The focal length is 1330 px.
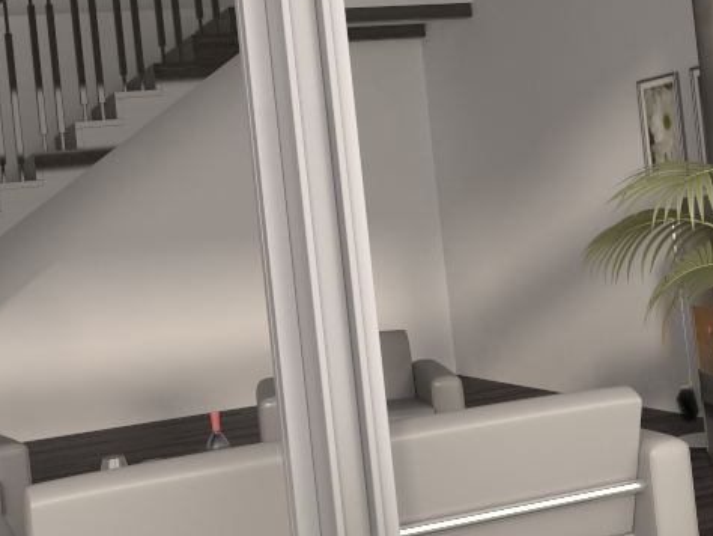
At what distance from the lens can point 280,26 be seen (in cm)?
310

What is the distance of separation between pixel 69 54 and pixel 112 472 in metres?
6.58

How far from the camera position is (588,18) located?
8.08 m

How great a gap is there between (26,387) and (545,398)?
20.6ft

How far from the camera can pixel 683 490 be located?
403 centimetres

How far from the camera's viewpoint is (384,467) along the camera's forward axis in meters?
3.21

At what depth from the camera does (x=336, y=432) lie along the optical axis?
316cm

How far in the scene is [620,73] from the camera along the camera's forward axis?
7816 millimetres

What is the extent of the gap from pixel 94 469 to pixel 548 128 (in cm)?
359

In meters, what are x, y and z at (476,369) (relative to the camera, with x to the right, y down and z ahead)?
(0.92, 0.78, 10.26)

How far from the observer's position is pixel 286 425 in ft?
10.5

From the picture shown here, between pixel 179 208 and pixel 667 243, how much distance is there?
3863mm

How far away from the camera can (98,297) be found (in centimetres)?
968

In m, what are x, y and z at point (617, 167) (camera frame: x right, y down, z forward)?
(1.57, -0.60, 7.97)

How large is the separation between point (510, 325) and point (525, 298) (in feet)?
1.13

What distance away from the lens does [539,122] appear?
883 cm

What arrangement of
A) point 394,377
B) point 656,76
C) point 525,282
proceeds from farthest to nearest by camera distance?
point 525,282
point 656,76
point 394,377

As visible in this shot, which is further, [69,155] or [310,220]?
[69,155]

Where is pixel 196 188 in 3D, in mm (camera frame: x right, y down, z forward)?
(-1188, -589, 9920)

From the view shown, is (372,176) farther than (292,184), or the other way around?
(372,176)

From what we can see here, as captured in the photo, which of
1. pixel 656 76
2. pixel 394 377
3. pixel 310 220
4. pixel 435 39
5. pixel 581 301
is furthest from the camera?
pixel 435 39

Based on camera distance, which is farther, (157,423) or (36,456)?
(157,423)

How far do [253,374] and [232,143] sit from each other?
173 centimetres
